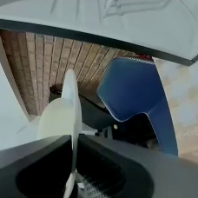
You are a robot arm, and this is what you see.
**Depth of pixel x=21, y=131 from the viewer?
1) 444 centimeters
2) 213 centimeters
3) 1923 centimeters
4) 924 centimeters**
2) 213 centimeters

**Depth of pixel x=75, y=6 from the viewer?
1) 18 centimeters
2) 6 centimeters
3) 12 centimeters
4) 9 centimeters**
1) 18 centimeters

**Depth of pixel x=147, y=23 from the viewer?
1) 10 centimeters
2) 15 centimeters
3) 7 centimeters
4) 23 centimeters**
4) 23 centimeters

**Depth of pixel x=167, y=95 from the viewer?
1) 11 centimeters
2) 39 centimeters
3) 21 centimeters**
2) 39 centimeters

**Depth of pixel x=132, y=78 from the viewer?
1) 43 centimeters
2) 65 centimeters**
2) 65 centimeters

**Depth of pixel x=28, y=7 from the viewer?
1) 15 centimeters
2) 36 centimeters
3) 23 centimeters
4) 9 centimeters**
1) 15 centimeters

